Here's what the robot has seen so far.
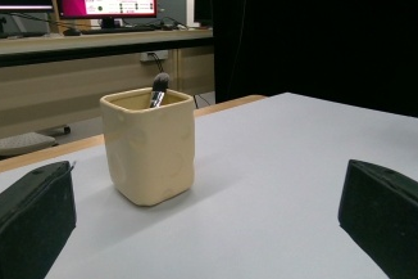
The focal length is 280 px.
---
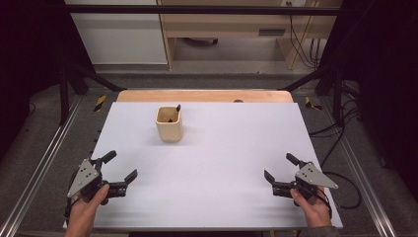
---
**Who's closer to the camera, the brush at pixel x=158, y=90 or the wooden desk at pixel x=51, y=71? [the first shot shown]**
the brush

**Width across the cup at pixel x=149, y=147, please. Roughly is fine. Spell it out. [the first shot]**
ten centimetres

